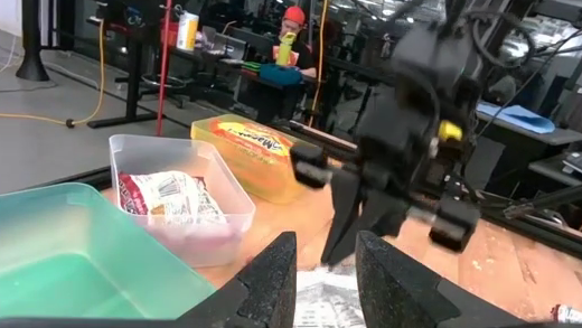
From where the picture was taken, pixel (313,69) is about 308.2 centimetres away.
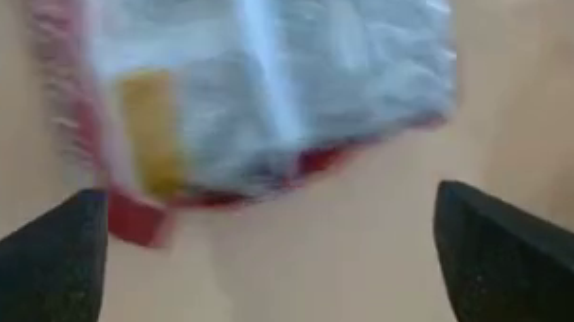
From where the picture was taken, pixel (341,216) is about 20.0 centimetres away.
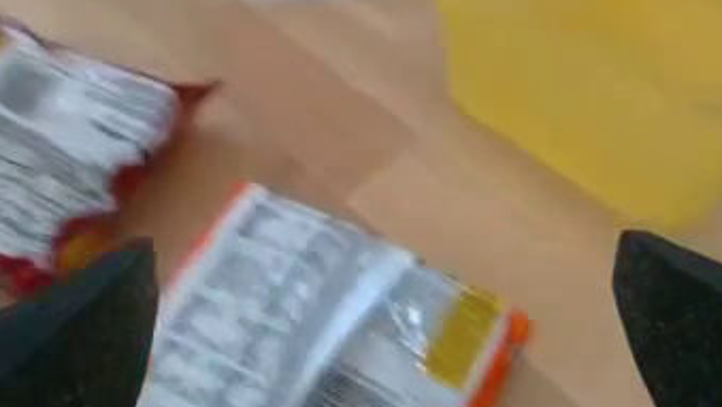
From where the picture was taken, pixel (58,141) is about 25.2 centimetres away.
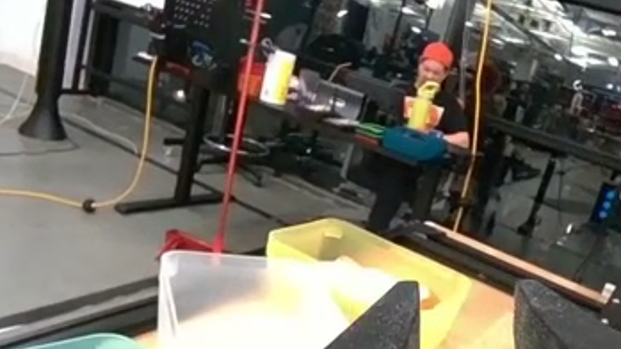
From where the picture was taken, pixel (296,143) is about 378.0 centimetres away.
